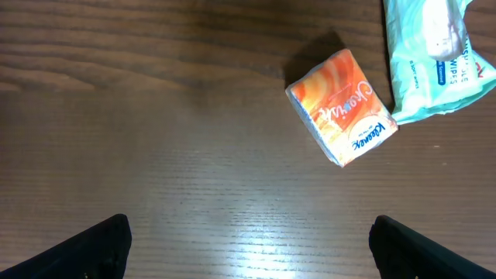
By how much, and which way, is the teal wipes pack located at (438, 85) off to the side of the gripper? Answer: right by 0.136 m
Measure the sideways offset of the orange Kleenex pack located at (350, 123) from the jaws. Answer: right by 0.073 m
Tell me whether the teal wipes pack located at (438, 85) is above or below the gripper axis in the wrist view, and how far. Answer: up by 0.028 m
